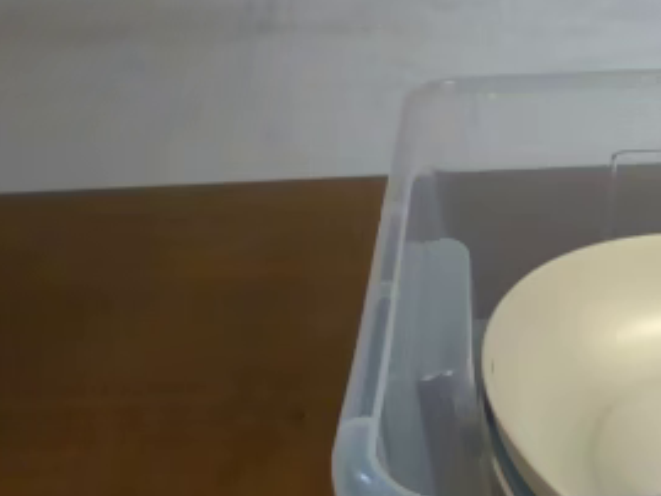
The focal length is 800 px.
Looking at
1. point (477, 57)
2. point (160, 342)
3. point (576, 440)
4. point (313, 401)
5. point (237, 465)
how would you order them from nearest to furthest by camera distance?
point (576, 440), point (237, 465), point (313, 401), point (160, 342), point (477, 57)

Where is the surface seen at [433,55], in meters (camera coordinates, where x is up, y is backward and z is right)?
(0.141, -0.583, 0.077)

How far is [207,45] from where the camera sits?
613 mm

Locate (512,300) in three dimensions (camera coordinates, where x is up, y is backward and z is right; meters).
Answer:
(-0.021, -0.308, 0.072)

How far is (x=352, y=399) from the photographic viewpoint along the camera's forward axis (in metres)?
0.179

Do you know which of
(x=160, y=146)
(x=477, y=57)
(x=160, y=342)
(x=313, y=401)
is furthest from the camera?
(x=160, y=146)

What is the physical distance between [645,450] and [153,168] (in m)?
0.477

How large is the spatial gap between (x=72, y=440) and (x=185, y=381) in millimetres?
59

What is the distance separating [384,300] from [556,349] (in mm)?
126

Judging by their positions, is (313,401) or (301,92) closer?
(313,401)

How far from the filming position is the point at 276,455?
36.3 centimetres

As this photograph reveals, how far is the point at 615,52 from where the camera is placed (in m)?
0.557

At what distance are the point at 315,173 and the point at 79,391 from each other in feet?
0.906

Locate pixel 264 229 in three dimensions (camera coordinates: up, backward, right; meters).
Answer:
(0.012, -0.574, -0.043)

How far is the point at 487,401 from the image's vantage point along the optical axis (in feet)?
0.812

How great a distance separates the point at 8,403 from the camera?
0.432 m

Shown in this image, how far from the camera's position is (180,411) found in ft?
1.327

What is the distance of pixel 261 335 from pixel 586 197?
0.628ft

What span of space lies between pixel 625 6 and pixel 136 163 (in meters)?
0.393

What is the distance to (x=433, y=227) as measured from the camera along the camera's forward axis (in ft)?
1.067

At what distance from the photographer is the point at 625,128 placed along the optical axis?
1.209 feet

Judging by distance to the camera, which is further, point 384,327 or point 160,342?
point 160,342

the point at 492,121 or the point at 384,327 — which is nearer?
the point at 384,327
